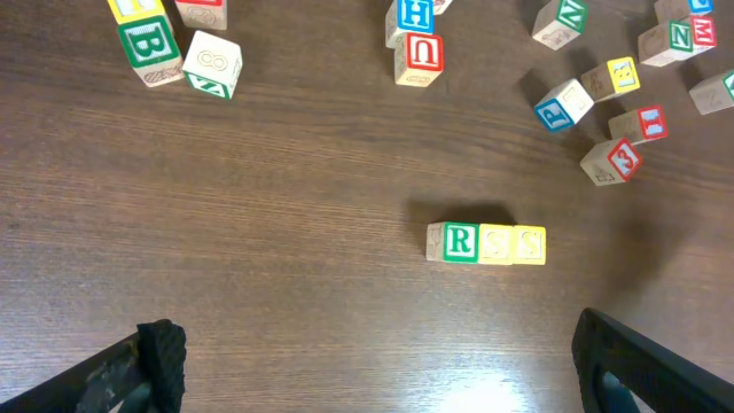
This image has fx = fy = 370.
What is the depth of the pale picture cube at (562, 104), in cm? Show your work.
Physical span ≈ 3.6 cm
Edge pixels: (551, 90), (576, 123)
Span in pixels = √((576 - 551)² + (123 - 90)²) = 41 px
Distance = focal length × physical span / span in pixels = 370 × 3.6 / 41 = 32.5 cm
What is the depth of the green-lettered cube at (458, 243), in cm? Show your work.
Physical span ≈ 4.0 cm
Edge pixels: (427, 243), (478, 243)
Span in pixels = 478 - 427 = 51 px
Distance = focal length × physical span / span in pixels = 370 × 4.0 / 51 = 29.0 cm
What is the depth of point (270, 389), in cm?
26.9
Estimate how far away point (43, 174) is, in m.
0.245
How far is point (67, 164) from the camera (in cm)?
24.9
